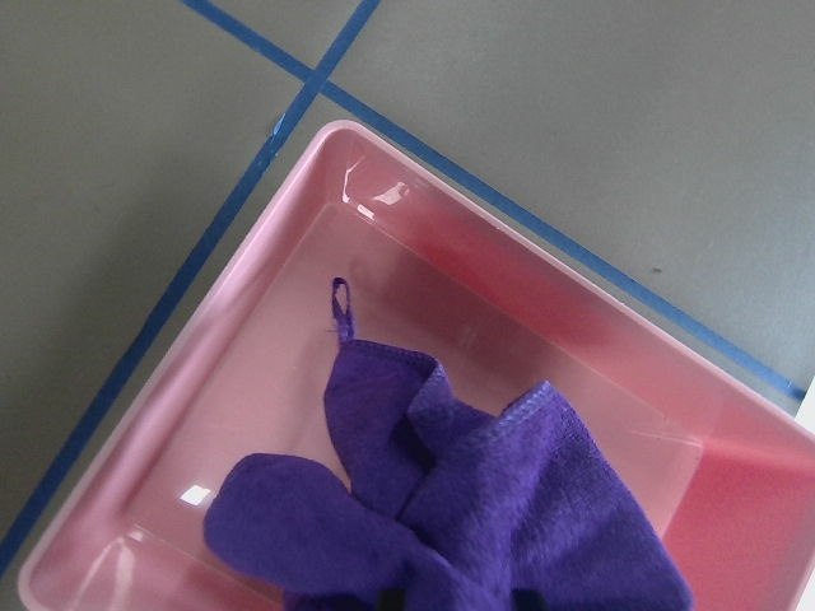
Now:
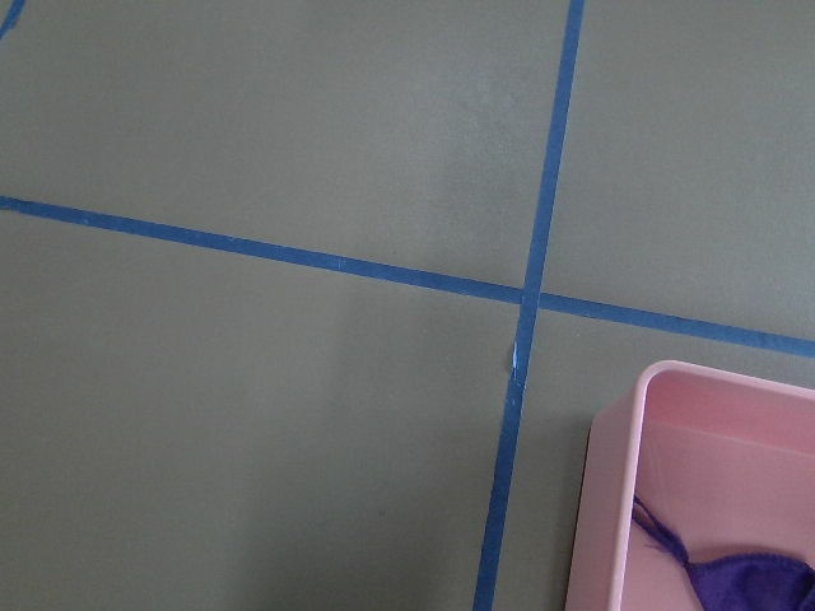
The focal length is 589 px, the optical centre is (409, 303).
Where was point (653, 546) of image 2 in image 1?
[327, 321]
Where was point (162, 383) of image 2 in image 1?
out of view
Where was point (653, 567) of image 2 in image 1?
[319, 336]
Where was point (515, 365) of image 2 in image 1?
[275, 133]
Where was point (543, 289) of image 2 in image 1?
[330, 78]
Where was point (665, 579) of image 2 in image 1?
[324, 349]
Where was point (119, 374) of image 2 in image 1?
out of view
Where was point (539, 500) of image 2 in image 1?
hidden
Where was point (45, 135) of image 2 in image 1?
out of view
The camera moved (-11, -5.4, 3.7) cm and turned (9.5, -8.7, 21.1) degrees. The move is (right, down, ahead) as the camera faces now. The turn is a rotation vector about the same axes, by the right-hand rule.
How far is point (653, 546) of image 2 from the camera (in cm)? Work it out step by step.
Same point in image 1: (327, 321)
Lens distortion: small
Without the rotation = (327, 321) rotated by (-9.5, 8.7, -21.1) degrees = (445, 430)
Disparity in x = 445 - 653 = -208 px
Pixels from centre = 445 - 409 = 36 px
Depth = (focal length * move right - pixels from centre * move ahead) / disparity = (589 * (-11) - 36 * 3.7) / (-208) = (-6479 - 133.2) / (-208) = -6612.2 / (-208) = 31.8 cm
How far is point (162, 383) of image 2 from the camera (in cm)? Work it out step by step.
Same point in image 1: out of view, so can't triangulate
Depth ≈ 35.1 cm
